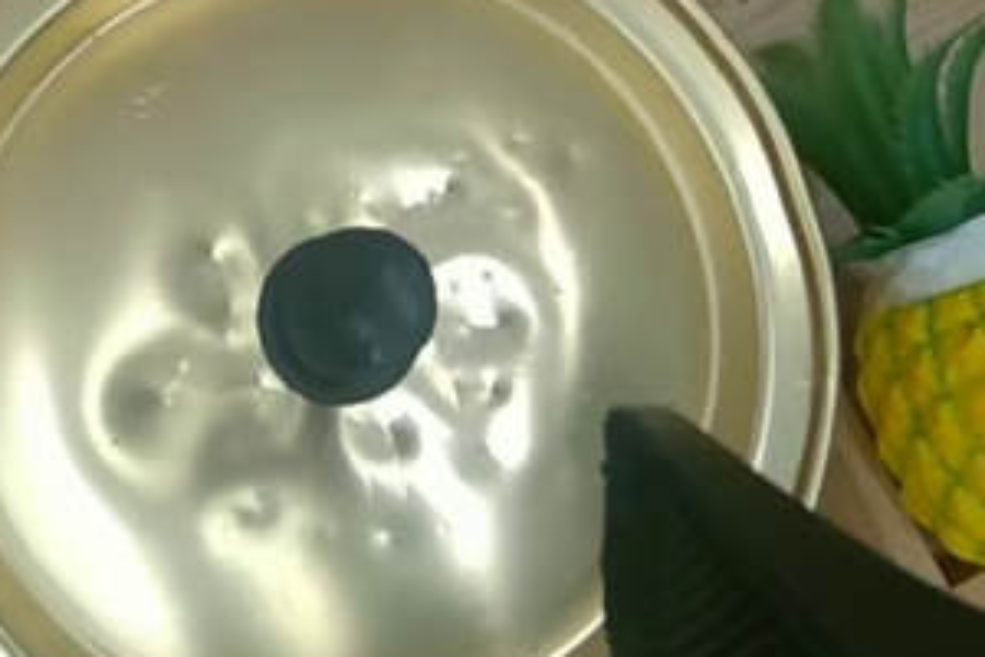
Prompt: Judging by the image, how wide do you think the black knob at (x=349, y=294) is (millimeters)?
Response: approx. 28 mm

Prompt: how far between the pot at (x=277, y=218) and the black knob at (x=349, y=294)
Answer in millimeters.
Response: approx. 32 mm

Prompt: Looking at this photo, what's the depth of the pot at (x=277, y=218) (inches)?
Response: approx. 8.7 in

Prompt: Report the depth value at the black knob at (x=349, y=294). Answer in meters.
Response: approx. 0.192 m

